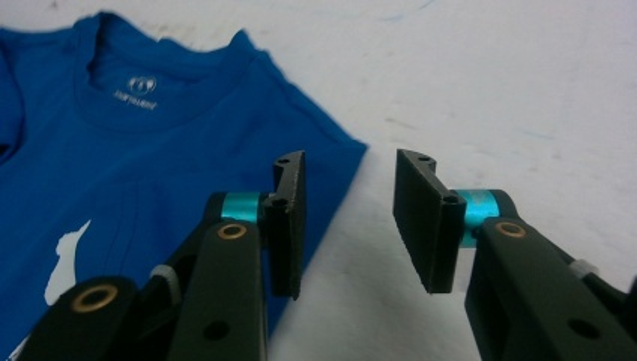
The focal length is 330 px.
Let me know whether the T-shirt seen at column 150, row 151 is farther from the camera than 9 centimeters. Reply YES or NO.
YES
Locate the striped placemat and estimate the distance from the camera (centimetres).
striped placemat not found
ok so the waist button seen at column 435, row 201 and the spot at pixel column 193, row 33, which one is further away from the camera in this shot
no waist button in this image
Could you check if the spot at pixel column 117, row 185 is closer to the camera than 29 centimeters? Reply YES or NO.
YES
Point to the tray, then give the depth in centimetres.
not in view
